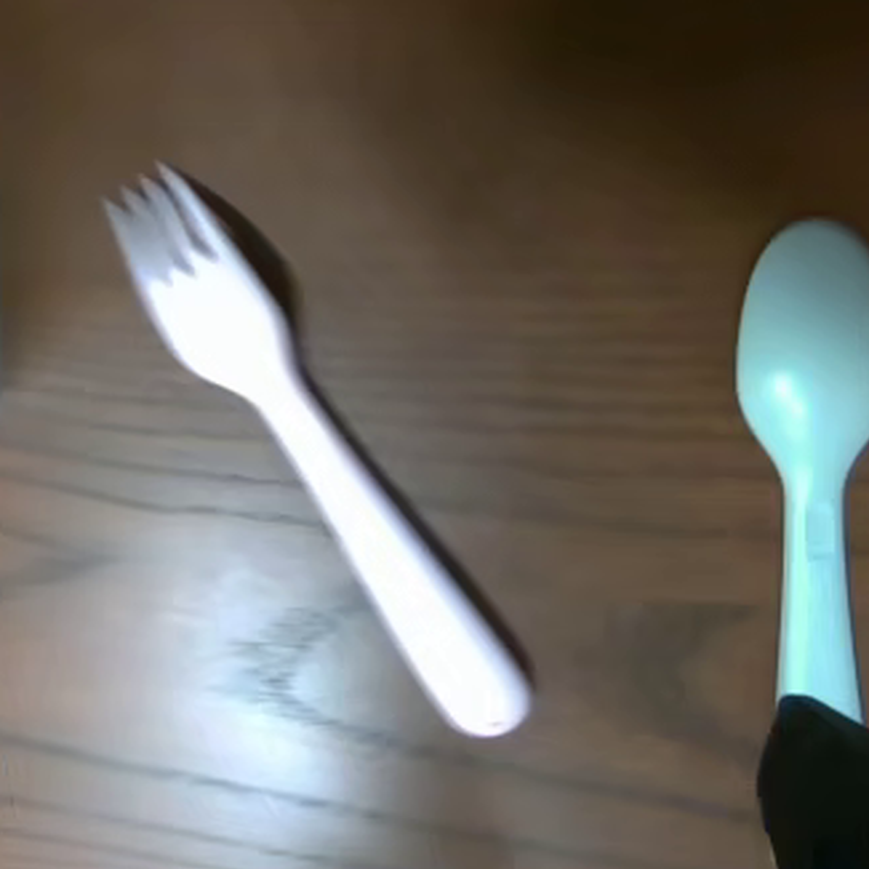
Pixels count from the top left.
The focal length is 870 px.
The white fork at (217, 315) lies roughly thirteen centimetres from the fingertips.
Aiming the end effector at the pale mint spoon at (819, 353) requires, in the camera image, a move up.
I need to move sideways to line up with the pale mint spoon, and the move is ten centimetres right.
